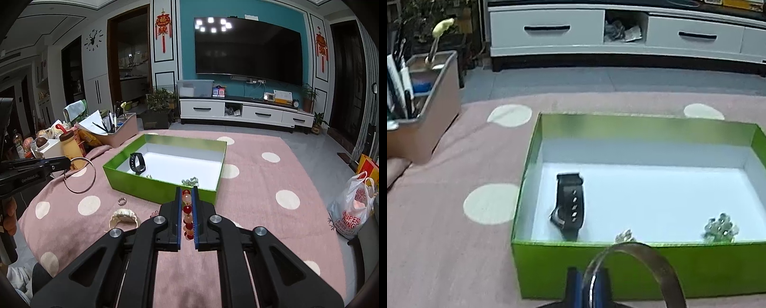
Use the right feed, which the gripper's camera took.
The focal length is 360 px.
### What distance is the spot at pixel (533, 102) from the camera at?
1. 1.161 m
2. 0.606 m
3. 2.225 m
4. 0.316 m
2.

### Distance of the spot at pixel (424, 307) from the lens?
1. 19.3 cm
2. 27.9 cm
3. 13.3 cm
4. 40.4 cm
2.

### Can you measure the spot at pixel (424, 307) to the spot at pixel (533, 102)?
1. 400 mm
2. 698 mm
1.

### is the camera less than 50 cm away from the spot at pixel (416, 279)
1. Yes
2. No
1.

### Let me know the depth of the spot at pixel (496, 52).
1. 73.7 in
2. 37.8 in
1.

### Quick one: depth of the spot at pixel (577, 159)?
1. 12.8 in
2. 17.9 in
2.

